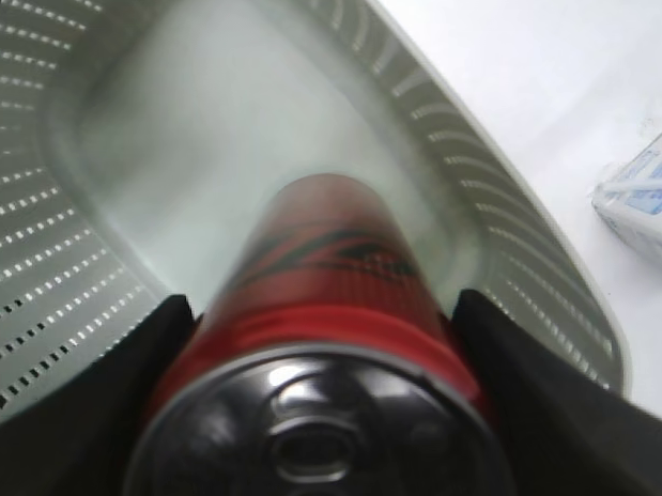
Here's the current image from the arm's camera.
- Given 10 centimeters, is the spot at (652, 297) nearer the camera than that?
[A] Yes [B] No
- B
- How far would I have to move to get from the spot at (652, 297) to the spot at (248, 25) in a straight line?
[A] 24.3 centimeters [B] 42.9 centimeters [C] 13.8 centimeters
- A
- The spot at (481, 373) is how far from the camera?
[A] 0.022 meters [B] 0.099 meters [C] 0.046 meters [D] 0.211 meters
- B
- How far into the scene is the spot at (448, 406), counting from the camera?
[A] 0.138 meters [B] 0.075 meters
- B
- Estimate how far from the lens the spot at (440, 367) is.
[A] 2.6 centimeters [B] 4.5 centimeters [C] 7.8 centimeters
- C
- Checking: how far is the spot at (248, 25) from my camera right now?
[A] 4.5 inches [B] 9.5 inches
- B
